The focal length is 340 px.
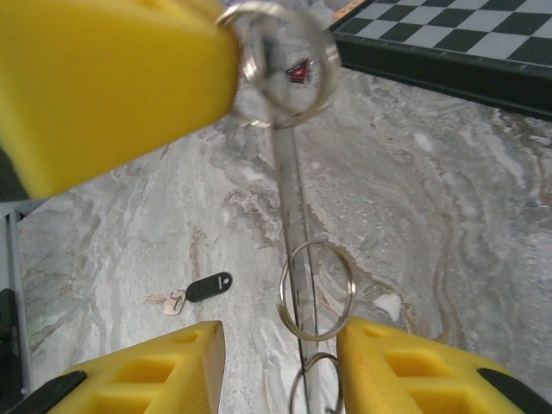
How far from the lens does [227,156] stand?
454 mm

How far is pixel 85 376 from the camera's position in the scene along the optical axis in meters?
0.064

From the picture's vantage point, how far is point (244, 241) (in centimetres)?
34.8

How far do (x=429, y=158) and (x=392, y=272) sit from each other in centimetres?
12.9

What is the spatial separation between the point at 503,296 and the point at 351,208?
14.1 centimetres

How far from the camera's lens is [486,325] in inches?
8.78

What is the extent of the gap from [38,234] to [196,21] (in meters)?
0.579

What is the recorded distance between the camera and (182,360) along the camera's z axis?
69 mm

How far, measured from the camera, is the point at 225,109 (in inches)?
2.47

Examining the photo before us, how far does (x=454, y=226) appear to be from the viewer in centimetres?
27.5

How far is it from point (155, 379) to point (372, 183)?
0.968 ft

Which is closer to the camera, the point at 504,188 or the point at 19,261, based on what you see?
the point at 504,188

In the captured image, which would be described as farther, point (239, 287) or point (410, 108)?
point (410, 108)

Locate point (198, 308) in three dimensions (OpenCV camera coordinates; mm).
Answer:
(-74, 95, 316)

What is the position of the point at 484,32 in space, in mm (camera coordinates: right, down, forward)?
(221, -187, 356)

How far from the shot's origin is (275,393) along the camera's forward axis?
24.4 cm

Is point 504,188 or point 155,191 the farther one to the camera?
point 155,191

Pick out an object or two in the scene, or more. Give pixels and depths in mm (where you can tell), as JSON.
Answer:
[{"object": "keyring", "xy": [289, 65]}, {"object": "tag", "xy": [211, 286], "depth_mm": 323}]
